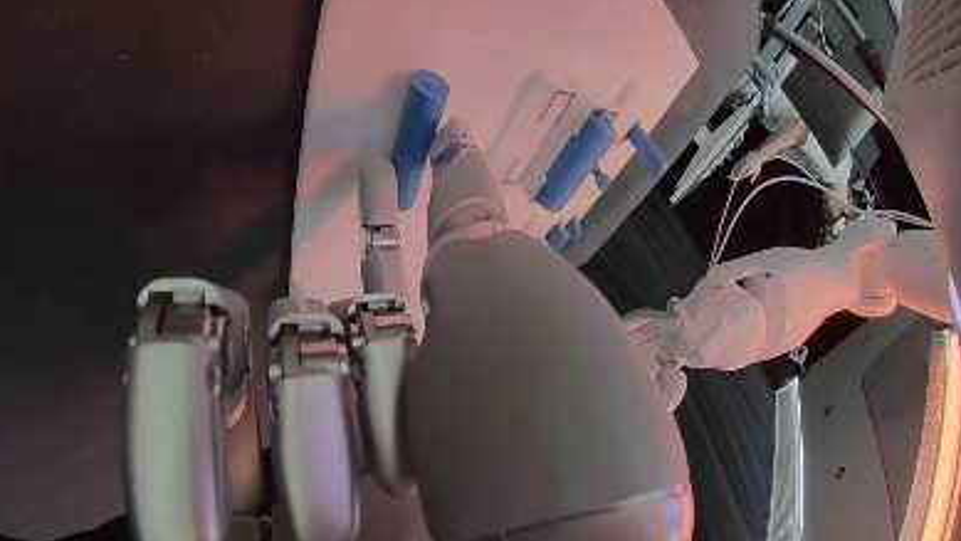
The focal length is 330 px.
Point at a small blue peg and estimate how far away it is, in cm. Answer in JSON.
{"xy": [418, 134], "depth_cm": 11.9}
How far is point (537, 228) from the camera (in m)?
0.318
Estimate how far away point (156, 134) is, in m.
0.072
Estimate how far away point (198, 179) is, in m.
0.091
